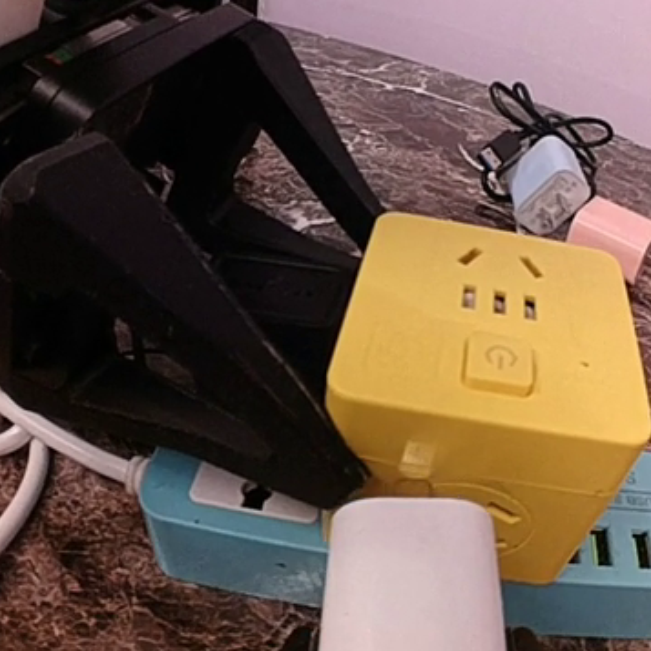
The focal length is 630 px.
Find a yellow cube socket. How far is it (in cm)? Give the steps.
Pixel: (487, 383)
Edges: (337, 350), (644, 442)
Apparent size = sqrt((644 - 337)^2 + (442 - 350)^2) = 320 px
True size ≈ 5.6 cm
Depth = focal length * true size / apparent size = 630 * 5.6 / 320 = 11.0 cm
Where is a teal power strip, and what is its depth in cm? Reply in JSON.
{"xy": [644, 566], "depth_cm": 14.7}
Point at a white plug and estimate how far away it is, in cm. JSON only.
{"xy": [547, 183], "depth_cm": 32.2}
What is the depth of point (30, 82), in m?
0.09
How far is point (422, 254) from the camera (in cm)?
13.4
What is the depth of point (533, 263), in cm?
13.6
